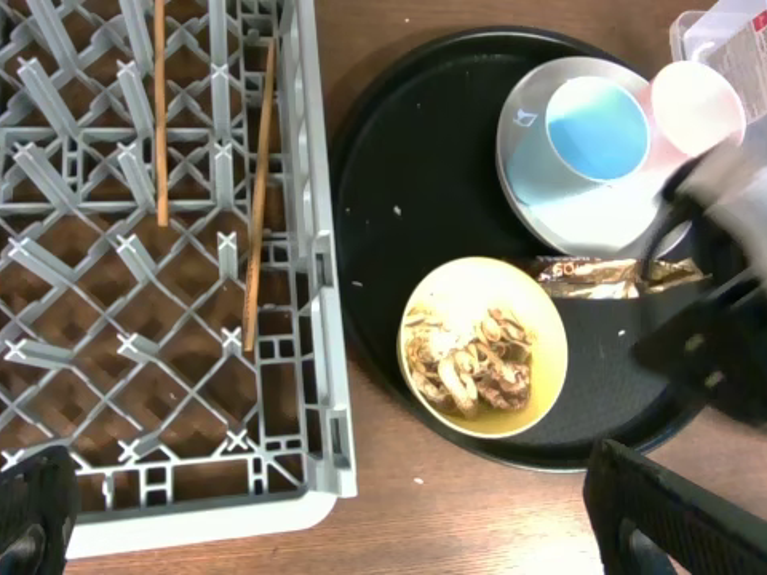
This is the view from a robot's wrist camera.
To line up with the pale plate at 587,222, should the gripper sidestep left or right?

right

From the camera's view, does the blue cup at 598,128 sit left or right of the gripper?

right

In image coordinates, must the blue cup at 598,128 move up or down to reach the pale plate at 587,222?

down

